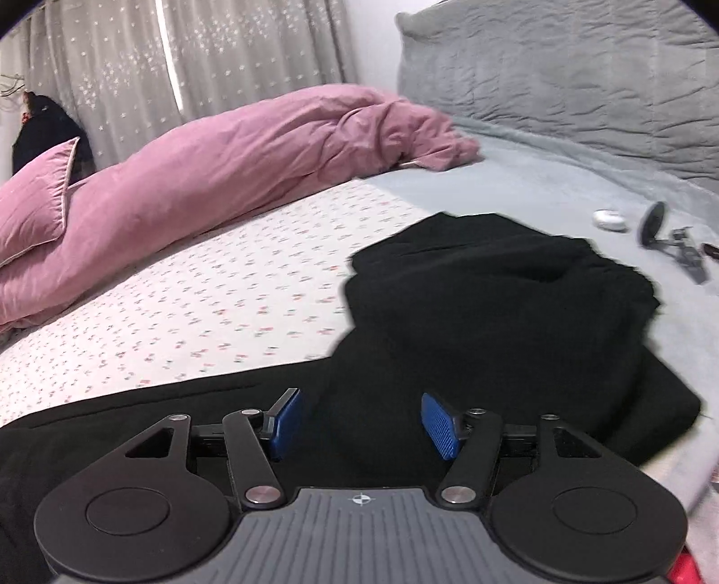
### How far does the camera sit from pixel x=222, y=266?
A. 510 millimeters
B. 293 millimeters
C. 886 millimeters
A

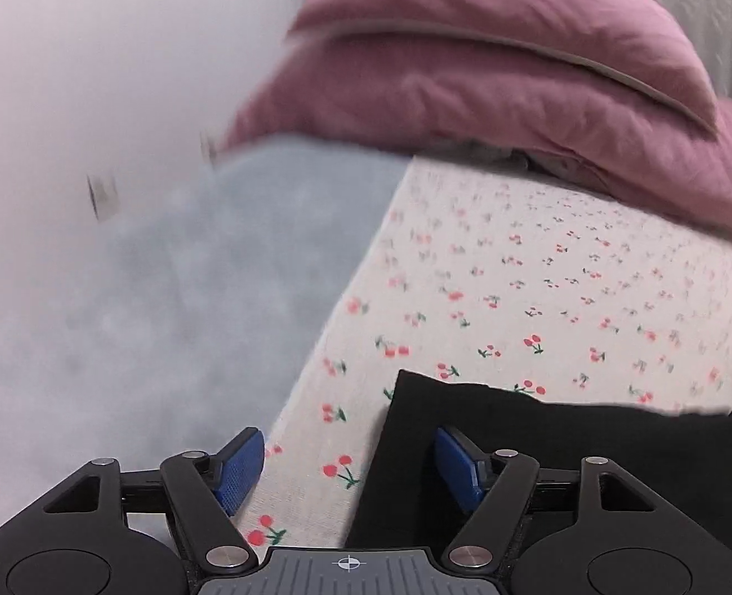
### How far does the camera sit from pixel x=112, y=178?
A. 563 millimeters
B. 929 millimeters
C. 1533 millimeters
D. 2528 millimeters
B

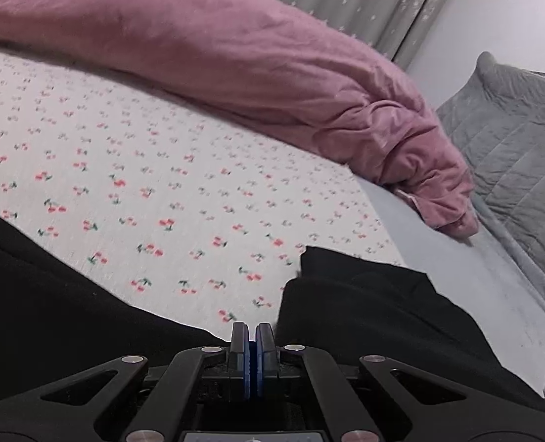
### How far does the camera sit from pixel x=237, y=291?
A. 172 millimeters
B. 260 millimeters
B

